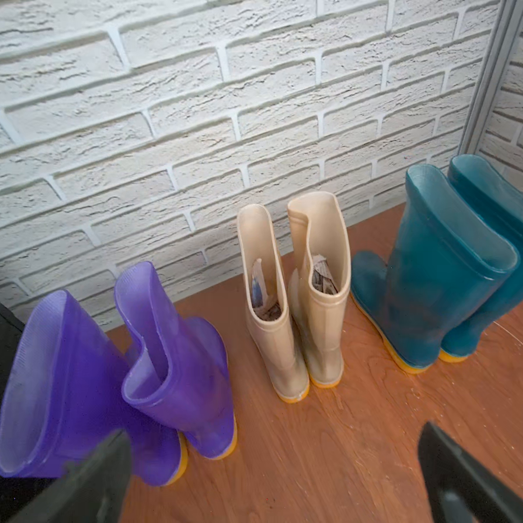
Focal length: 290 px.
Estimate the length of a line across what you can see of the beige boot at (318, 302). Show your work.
True size: about 28.2 cm
Opposite edges: (318, 191), (319, 386)
Size in pixels = sqrt((319 - 318)^2 + (386 - 191)^2) = 195 px
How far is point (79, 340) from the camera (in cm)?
29.7
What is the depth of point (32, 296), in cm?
56.2
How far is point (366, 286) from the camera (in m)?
0.549
